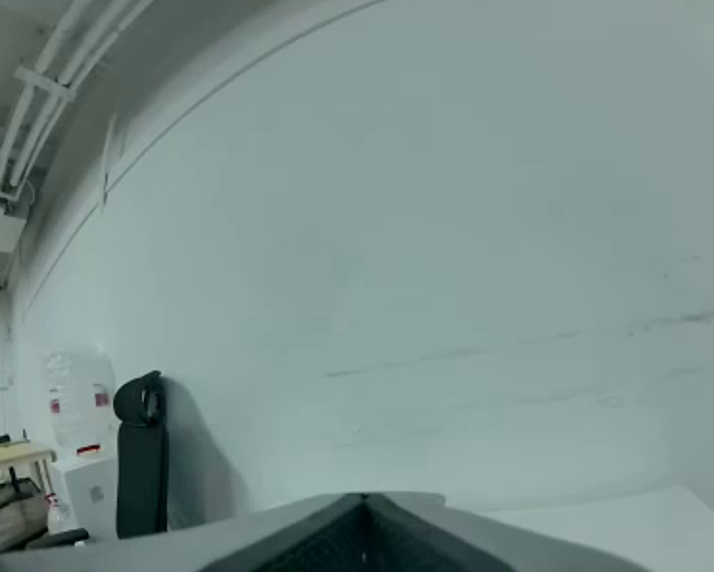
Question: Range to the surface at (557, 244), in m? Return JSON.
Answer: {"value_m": 0.485}

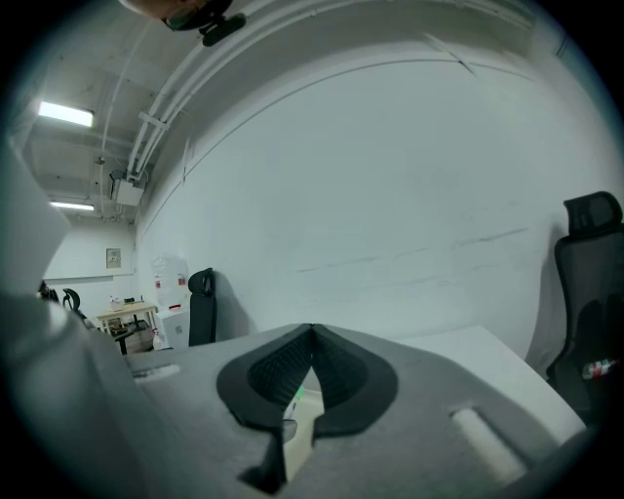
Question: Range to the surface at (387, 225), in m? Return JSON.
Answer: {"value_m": 0.504}

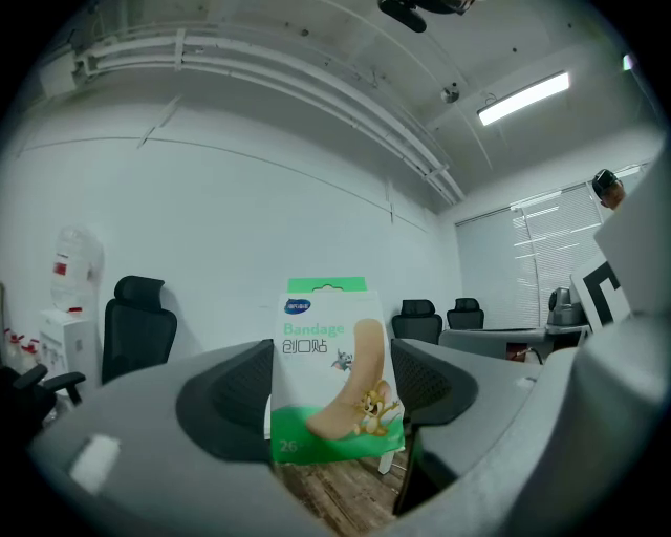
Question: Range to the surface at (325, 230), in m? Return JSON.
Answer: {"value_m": 1.268}

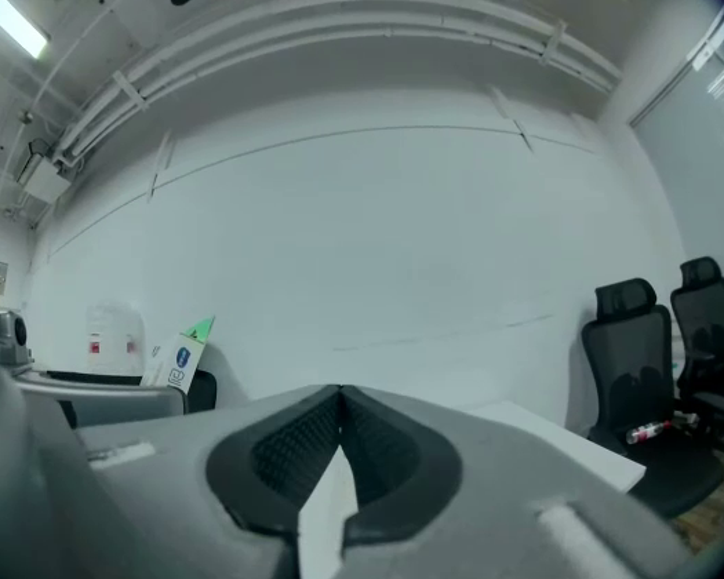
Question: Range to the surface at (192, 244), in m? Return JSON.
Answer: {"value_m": 0.867}

